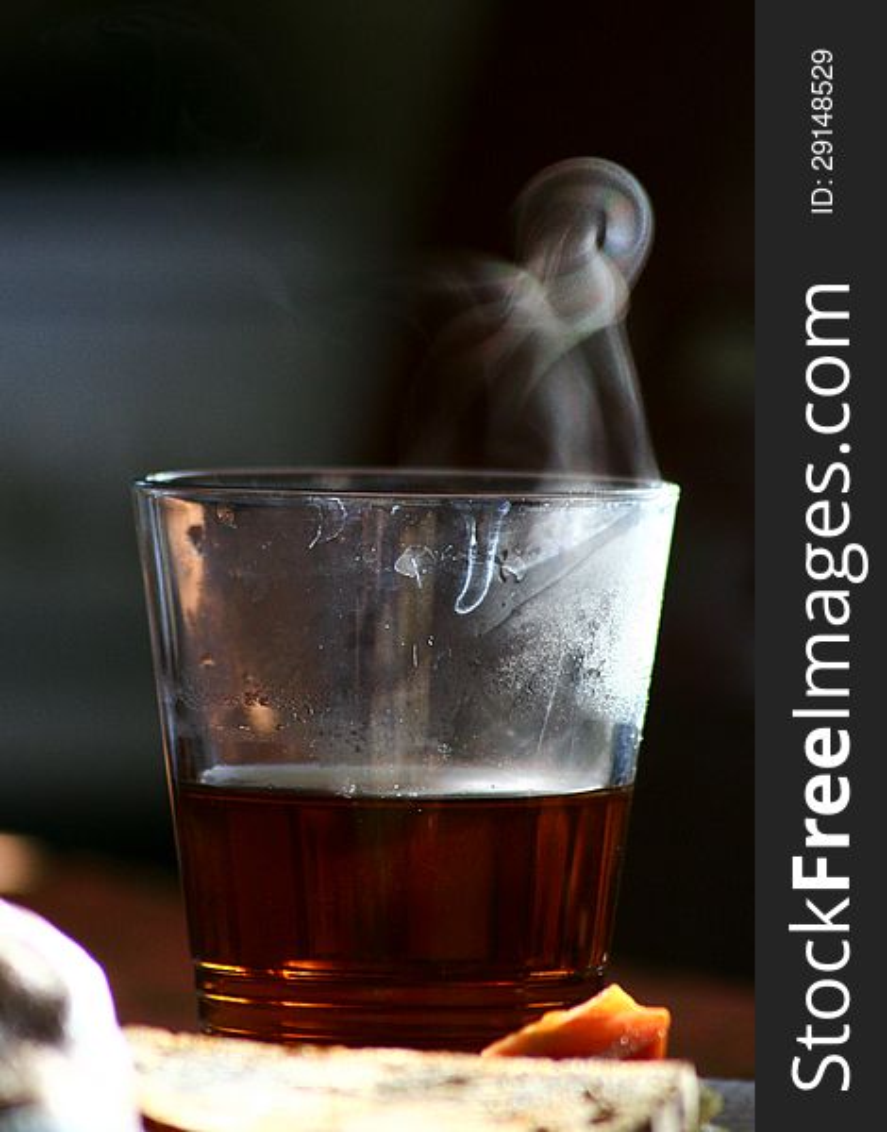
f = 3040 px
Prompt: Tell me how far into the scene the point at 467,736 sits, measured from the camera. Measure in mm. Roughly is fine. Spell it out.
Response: four hundred sixty-two millimetres

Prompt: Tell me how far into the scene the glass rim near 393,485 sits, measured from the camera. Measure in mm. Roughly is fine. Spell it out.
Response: five hundred eleven millimetres

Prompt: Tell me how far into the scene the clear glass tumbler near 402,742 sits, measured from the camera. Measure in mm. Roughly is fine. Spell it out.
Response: four hundred sixty millimetres

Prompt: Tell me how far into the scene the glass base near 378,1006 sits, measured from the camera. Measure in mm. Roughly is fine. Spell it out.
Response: four hundred sixty-two millimetres

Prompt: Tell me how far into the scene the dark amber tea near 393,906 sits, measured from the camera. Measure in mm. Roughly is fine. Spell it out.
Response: four hundred sixty-two millimetres

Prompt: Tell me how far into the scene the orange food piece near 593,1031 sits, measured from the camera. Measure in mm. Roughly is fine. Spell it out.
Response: four hundred seventy-five millimetres

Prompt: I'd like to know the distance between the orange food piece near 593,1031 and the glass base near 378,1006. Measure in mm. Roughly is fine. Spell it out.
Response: thirty-six millimetres

